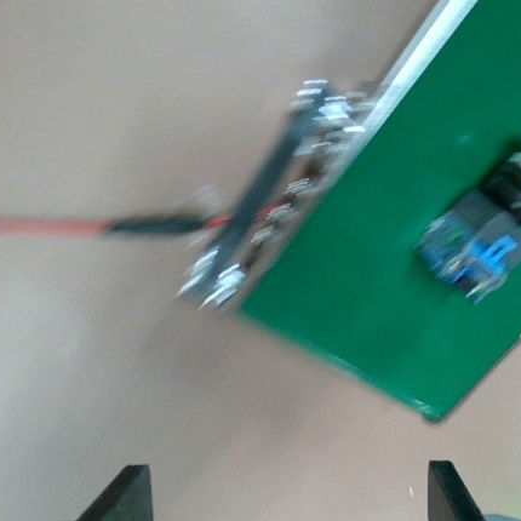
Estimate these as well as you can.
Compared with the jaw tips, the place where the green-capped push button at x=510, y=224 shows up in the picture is higher.
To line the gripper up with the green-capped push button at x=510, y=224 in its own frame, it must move 9cm up.
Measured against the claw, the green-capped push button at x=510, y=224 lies right.
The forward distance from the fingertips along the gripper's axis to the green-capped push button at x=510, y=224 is 7cm.
